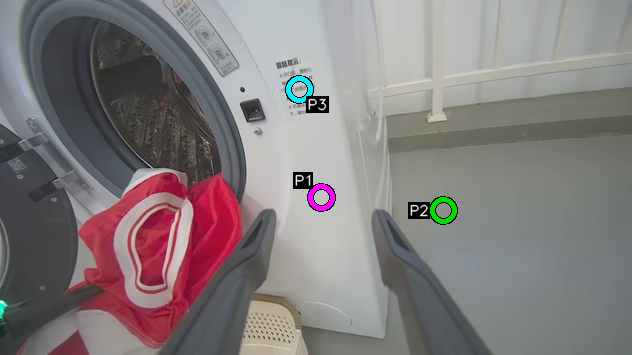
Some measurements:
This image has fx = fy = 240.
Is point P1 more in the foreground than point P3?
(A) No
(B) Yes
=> A
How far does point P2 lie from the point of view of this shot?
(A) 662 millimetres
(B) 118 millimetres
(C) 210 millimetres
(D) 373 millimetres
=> A
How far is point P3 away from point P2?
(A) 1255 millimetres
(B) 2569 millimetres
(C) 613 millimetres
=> C
